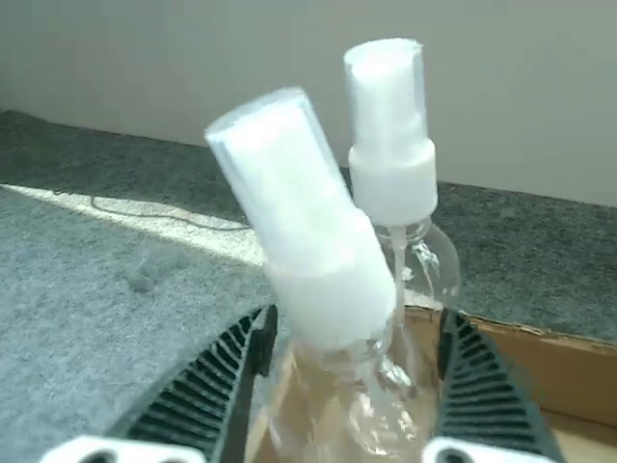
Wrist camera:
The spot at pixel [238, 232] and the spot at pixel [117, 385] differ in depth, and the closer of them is the spot at pixel [117, 385].
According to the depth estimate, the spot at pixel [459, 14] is 267 millimeters from the camera.
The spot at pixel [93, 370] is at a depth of 217 millimeters.
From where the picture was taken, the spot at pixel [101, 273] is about 278 millimeters away.
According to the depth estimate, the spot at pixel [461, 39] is 274 millimeters from the camera.
